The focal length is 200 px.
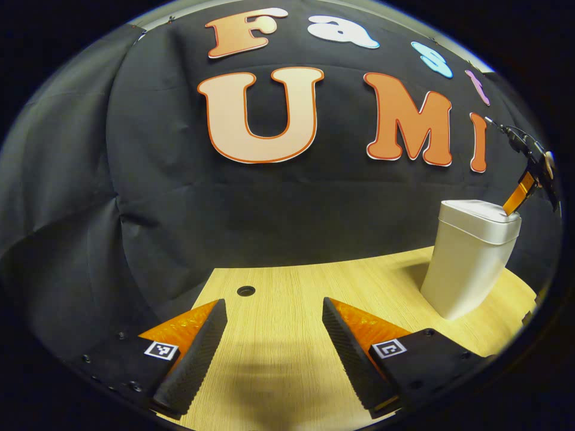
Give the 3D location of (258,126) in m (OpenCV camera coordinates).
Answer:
(-0.069, -0.258, 0.433)

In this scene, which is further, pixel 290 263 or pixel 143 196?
pixel 290 263

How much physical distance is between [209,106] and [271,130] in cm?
18.2

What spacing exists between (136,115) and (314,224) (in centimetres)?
65.4

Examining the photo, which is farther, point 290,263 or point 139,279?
point 290,263

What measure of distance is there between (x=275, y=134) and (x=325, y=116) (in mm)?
147

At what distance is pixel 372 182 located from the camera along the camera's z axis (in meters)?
0.51

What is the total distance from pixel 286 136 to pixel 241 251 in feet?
1.29

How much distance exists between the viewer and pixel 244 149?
44.7cm

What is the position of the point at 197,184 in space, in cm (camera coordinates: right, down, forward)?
(-24.6, -9.8, 47.8)

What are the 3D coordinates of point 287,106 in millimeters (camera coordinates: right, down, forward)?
(5, -314, 416)

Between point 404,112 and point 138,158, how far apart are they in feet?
2.62

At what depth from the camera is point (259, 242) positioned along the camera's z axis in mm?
551

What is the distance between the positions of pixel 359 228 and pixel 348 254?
0.10m

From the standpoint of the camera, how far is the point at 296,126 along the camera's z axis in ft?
1.44

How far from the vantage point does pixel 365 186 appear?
51.5cm

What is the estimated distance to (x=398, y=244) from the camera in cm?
60.9

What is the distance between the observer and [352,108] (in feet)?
1.42

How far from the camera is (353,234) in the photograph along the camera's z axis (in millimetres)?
568

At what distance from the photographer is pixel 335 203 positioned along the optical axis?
524 millimetres
